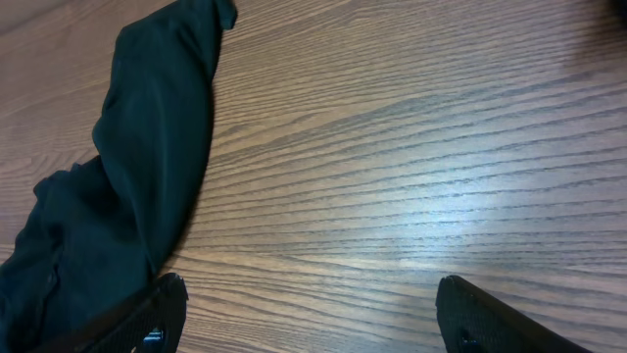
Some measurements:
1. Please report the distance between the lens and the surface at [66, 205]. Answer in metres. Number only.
0.322
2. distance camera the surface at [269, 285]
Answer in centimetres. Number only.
25.9
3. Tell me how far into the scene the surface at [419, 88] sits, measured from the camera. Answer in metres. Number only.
0.240
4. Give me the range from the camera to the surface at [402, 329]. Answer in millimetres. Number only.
213
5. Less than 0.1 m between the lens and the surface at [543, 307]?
no
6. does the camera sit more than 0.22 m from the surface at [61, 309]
yes
